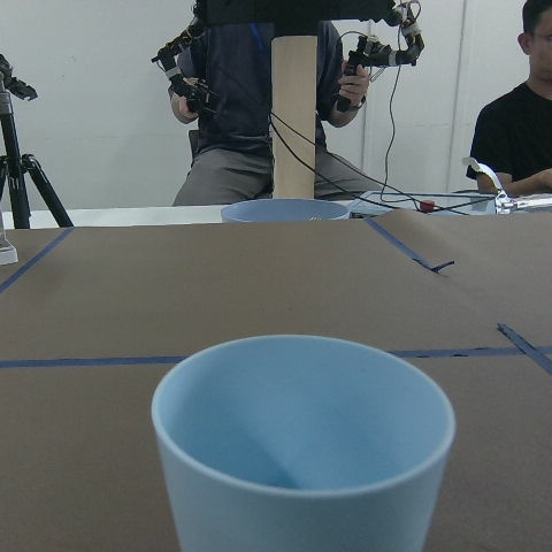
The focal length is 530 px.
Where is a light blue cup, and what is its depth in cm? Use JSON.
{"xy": [305, 443], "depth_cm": 18.6}
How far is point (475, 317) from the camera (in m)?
0.401
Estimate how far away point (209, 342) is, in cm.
37.8
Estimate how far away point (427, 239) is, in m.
0.609
